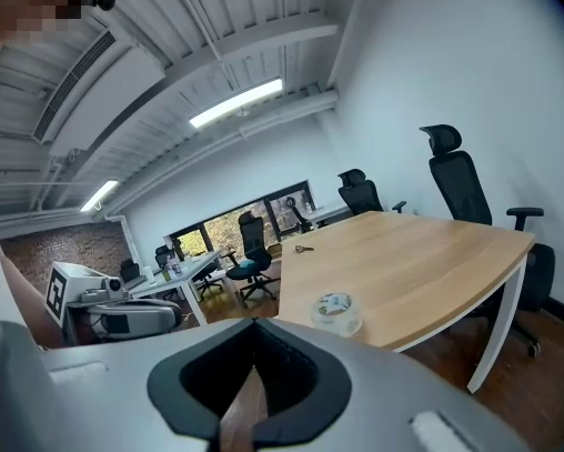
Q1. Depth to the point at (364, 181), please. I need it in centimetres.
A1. 160.0 centimetres

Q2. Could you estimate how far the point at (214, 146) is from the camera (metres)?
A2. 2.497 metres

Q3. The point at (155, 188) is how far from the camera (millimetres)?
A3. 3096 millimetres

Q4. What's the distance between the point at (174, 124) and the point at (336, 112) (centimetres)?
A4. 255.6 centimetres

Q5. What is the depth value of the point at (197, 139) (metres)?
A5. 2.740 metres

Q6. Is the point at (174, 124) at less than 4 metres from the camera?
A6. yes

